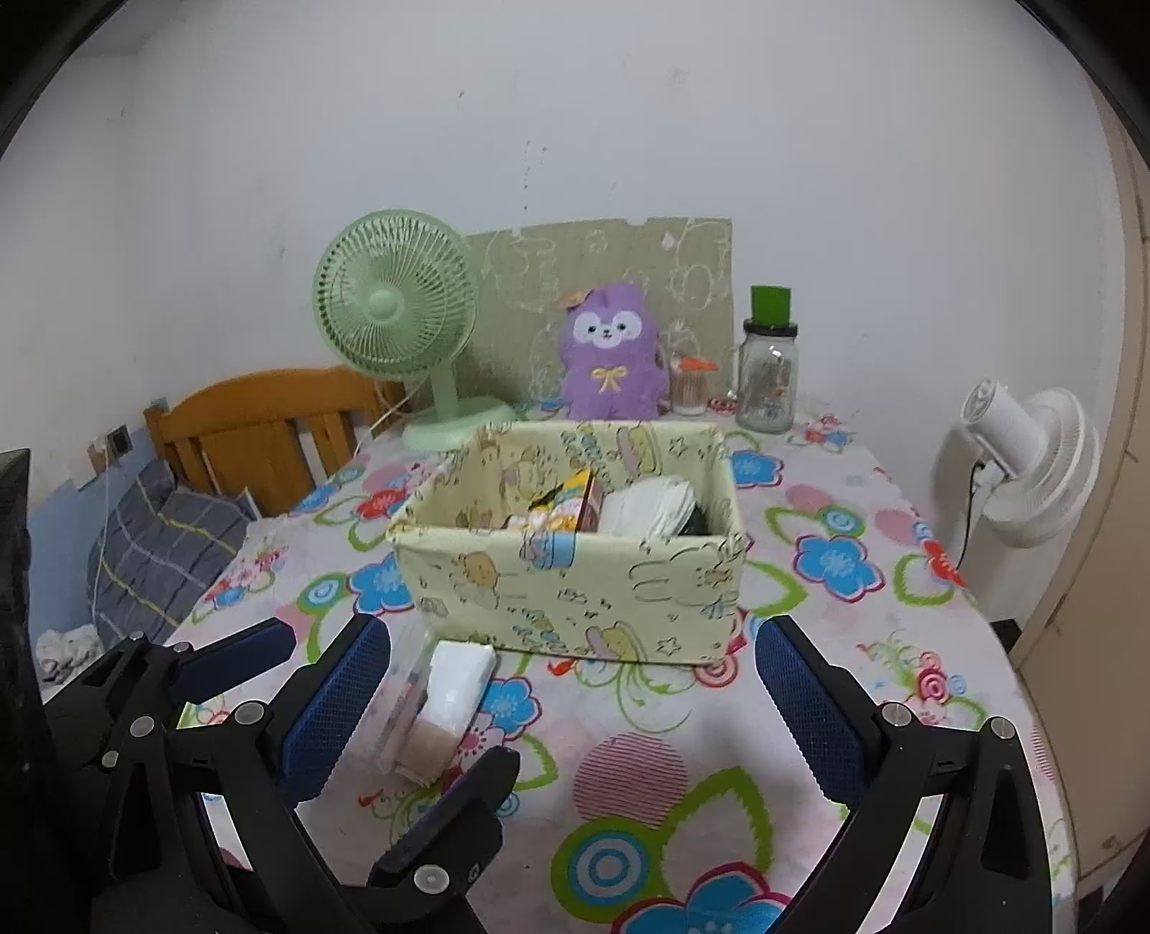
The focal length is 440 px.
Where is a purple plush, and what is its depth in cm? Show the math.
Position in the image: (612, 353)
Endpoints: (561, 352), (658, 352)
Apparent size = 658 - 561 = 97 px
Real size ~ 13.1 cm
Depth = focal length * real size / apparent size = 440 * 13.1 / 97 = 59.4 cm
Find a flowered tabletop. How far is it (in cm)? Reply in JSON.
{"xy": [647, 777], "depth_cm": 19.1}
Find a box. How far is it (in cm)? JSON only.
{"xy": [576, 575], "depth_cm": 22.2}
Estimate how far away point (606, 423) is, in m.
0.341
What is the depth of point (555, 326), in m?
0.656
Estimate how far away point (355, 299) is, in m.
0.439
